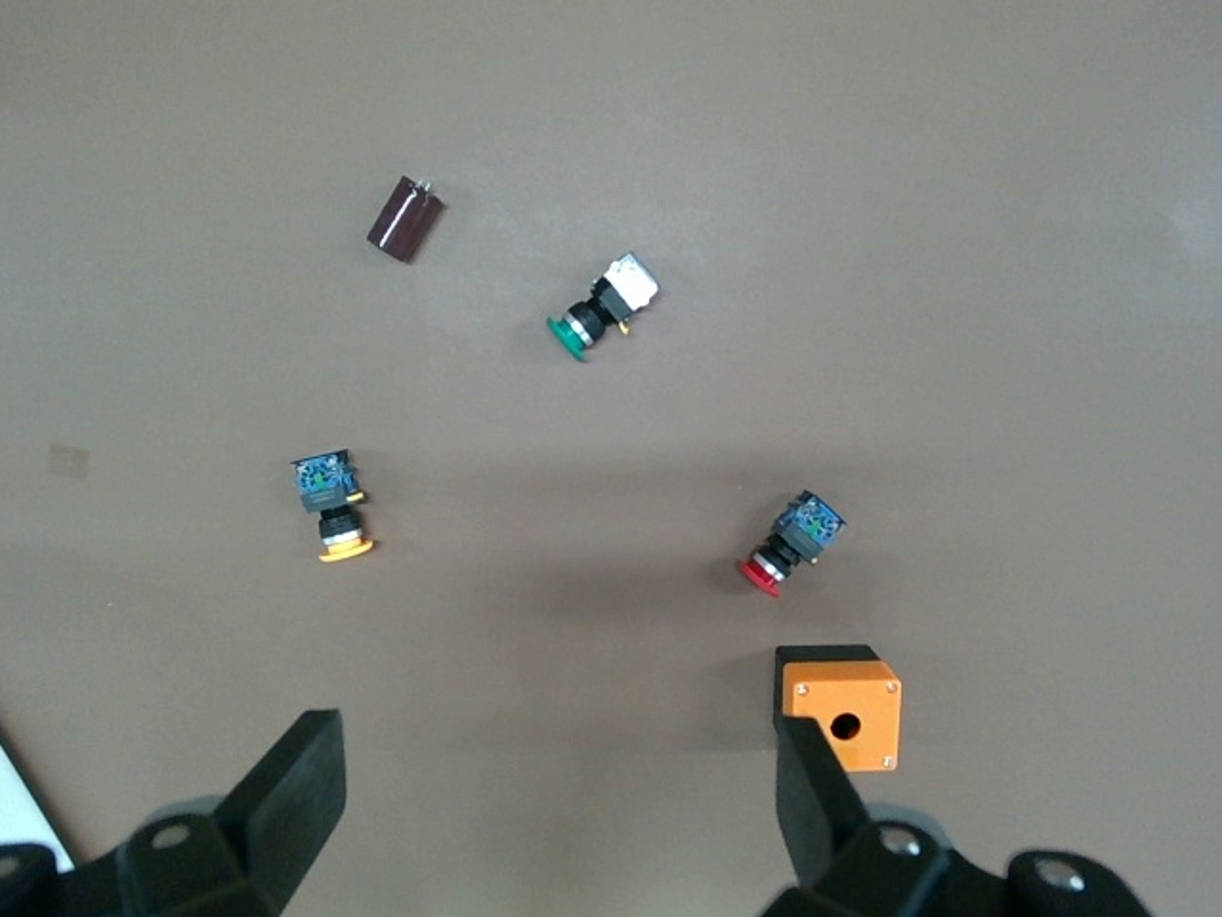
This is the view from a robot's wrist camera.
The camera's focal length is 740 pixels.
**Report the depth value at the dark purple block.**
505 mm.

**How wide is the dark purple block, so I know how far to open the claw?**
31 mm.

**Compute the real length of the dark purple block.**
52 mm.

